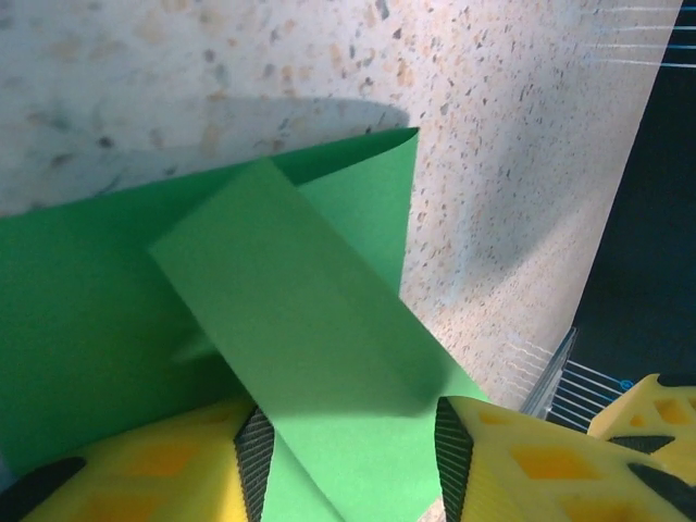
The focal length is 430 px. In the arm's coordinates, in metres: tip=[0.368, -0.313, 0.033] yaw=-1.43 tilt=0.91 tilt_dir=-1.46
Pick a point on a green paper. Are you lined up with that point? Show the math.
Green paper: at (344, 370)
Going straight down, the gripper lands at: (353, 415)
Gap right in the image: about -0.004 m
Gap up in the image: about 0.017 m
Image right, in the arm's axes = (cos(yaw), sin(yaw)) = (cos(-1.43), sin(-1.43)) = (0.140, -0.990)
Image up, in the arm's axes = (-sin(yaw), cos(yaw)) = (0.990, 0.140)
Move = gap right * image right + gap up * image up = -0.004 * (0.140, -0.990) + 0.017 * (0.990, 0.140) = (0.016, 0.006) m
Target = tip + move = (0.368, -0.313) + (0.016, 0.006) = (0.384, -0.307) m
Distance to move = sqrt(0.016^2 + 0.006^2) = 0.017 m
Lined up (within 0.02 m)? 0.017 < 0.02, so yes
